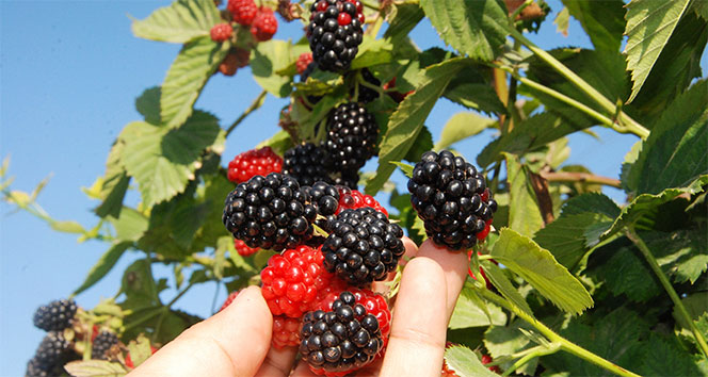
foreground pick, the green leaf @ x=412, y=119 vs the red berry @ x=294, y=281: The red berry.
the stem @ x=583, y=86 / the green leaf @ x=412, y=119 distance: 2.7 inches.
the ripe black blackberry @ x=451, y=199 - width: 0.9 inches.
camera range to the stem @ x=583, y=86: 14.4 inches.
the red berry @ x=294, y=281 width estimate: 1.0 inches.
